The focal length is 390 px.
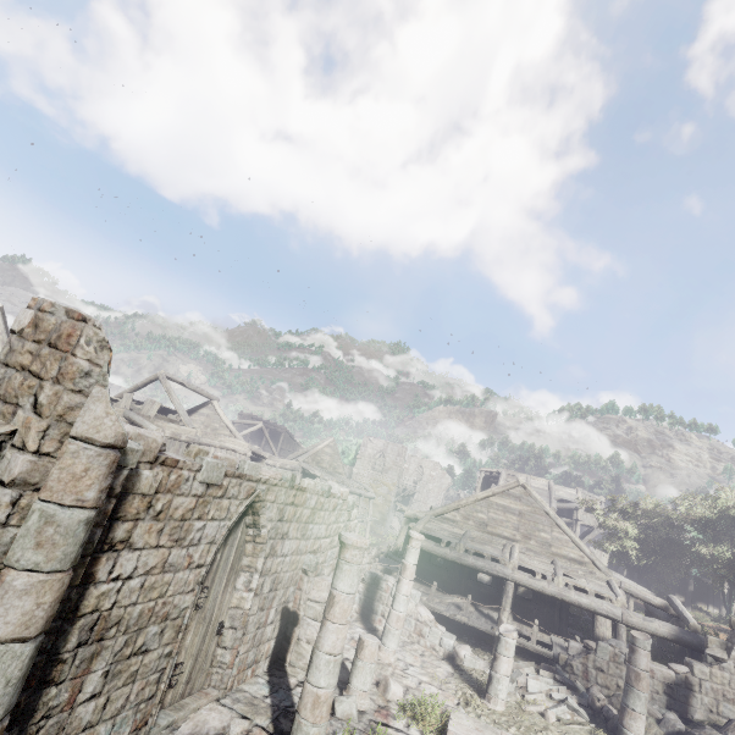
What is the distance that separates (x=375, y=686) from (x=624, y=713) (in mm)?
6842

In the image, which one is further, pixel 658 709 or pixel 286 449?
pixel 286 449

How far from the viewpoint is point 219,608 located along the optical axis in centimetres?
833

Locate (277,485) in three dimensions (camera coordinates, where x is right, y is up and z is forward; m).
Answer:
(-2.13, -2.85, 9.31)

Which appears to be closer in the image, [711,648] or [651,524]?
[711,648]

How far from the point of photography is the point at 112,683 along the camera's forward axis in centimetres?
587

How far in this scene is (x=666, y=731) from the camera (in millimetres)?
10884

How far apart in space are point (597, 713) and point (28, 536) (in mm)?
15584

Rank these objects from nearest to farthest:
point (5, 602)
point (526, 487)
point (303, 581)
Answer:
1. point (5, 602)
2. point (303, 581)
3. point (526, 487)

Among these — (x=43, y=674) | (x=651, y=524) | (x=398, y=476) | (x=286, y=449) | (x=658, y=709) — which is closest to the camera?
(x=43, y=674)

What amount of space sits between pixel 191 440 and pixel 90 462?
19.6 m

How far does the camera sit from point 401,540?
985 inches

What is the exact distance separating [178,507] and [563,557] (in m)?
18.3

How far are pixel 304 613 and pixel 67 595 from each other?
7839mm

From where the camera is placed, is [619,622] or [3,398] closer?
[3,398]

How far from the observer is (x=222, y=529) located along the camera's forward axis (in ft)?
25.0

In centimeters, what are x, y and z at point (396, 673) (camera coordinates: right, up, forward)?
(90, -953, 1203)

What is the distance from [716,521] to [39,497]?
33.2 metres

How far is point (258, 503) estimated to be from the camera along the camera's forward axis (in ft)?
28.6

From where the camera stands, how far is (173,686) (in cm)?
741

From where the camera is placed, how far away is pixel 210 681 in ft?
27.2

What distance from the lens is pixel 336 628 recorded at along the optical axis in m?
7.06

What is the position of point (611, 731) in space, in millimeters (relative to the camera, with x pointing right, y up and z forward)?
(6871, -10310, 10828)
